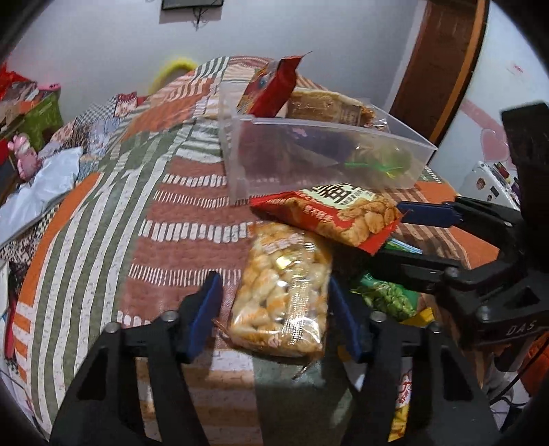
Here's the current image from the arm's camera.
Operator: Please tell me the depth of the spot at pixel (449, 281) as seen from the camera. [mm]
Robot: Close to 65 mm.
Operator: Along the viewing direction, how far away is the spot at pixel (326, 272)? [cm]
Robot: About 10.7 cm.
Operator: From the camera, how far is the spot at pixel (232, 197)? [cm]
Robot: Its depth is about 17.4 cm.
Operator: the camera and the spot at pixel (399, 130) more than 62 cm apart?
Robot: No.
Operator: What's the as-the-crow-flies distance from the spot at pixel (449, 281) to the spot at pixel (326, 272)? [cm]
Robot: Just about 6.4 cm.
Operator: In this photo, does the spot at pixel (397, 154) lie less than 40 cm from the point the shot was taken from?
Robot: Yes.
